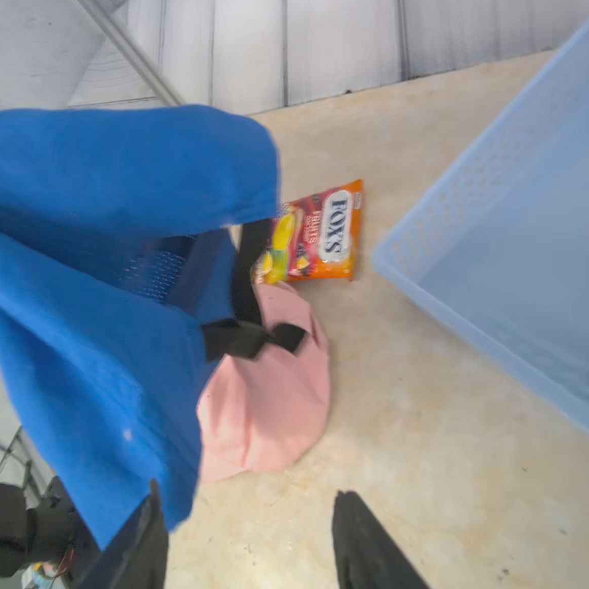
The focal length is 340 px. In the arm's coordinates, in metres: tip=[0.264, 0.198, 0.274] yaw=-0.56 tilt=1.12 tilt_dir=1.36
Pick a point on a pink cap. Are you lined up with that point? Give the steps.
Pink cap: at (263, 412)
Where the gripper would land, going straight down: (437, 518)
Offset right in the image ≈ -0.127 m
Offset up in the image ≈ 0.084 m
Image right, in the arm's axes = (cos(yaw), sin(yaw)) = (cos(-0.56), sin(-0.56)) = (0.847, -0.531)
Image up, in the arm's axes = (-sin(yaw), cos(yaw)) = (0.531, 0.847)
Move = offset right × image right + offset up × image up = -0.127 × (0.847, -0.531) + 0.084 × (0.531, 0.847) = (-0.063, 0.139) m
New position = tip + move = (0.264, 0.198) + (-0.063, 0.139) = (0.201, 0.337) m
Distance to move = √((-0.063)² + 0.139²) = 0.153 m
Lined up (within 0.02 m)? 0.153 ≥ 0.02, so no
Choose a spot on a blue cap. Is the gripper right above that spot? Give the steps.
Blue cap: at (87, 244)
Where the gripper would land, going straight down: (437, 518)
Offset right in the image ≈ -0.047 m
Offset up in the image ≈ 0.078 m
Image right, in the arm's axes = (cos(yaw), sin(yaw)) = (cos(-0.56), sin(-0.56)) = (0.847, -0.531)
Image up, in the arm's axes = (-sin(yaw), cos(yaw)) = (0.531, 0.847)
Move = offset right × image right + offset up × image up = -0.047 × (0.847, -0.531) + 0.078 × (0.531, 0.847) = (0.002, 0.091) m
New position = tip + move = (0.264, 0.198) + (0.002, 0.091) = (0.266, 0.289) m
Distance to move = √(0.002² + 0.091²) = 0.091 m
Lined up (within 0.02 m)? 0.091 ≥ 0.02, so no
